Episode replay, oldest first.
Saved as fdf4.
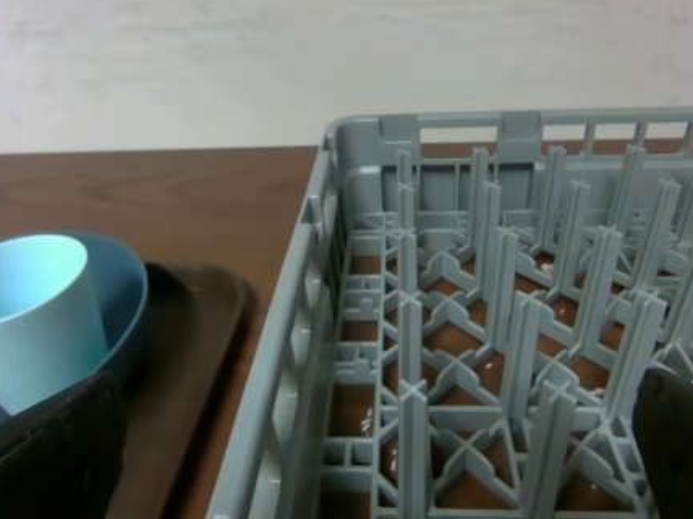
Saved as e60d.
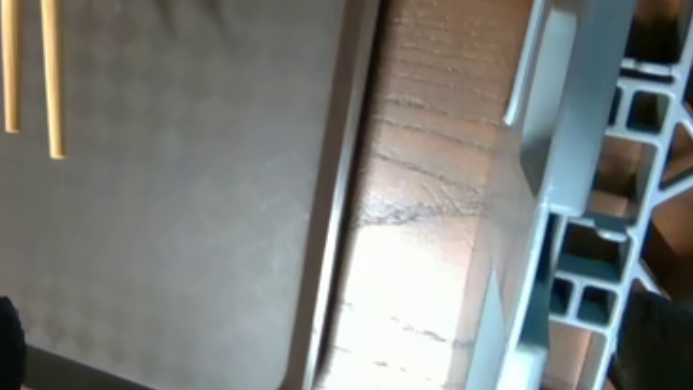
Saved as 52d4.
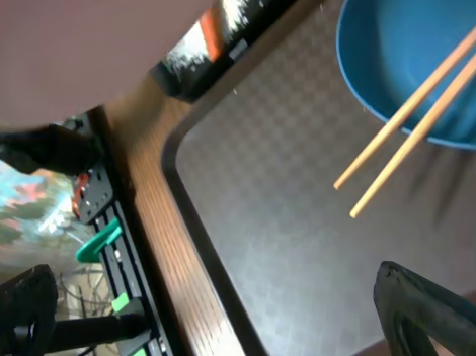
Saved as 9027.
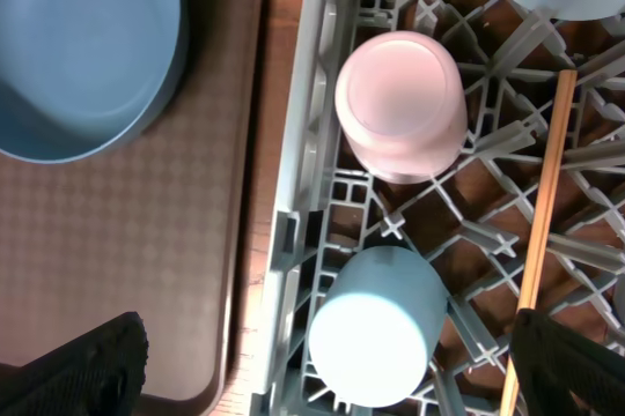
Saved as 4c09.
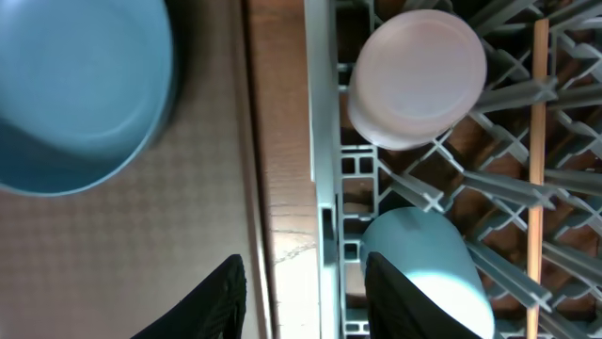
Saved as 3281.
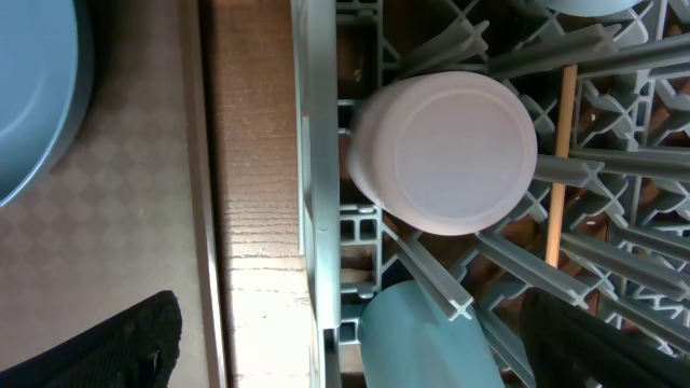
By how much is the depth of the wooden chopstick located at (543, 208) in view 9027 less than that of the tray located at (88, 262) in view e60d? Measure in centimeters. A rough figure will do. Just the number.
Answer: 5
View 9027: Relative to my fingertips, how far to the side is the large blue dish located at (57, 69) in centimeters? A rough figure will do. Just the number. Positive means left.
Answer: +22
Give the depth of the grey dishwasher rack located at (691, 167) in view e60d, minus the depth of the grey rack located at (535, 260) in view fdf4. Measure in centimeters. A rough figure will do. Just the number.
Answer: -23
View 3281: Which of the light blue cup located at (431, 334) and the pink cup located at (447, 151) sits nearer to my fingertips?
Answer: pink cup
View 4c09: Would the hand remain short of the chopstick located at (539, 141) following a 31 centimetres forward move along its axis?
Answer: No.
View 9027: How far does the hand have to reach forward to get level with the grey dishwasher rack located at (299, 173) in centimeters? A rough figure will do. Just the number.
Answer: 11
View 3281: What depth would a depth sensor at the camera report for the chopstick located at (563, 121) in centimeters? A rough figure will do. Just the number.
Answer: 20
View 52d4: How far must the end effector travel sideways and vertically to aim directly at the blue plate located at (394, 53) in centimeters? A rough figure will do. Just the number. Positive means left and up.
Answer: -16, +5
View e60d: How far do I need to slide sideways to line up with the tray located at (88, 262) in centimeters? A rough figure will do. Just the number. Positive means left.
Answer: +10
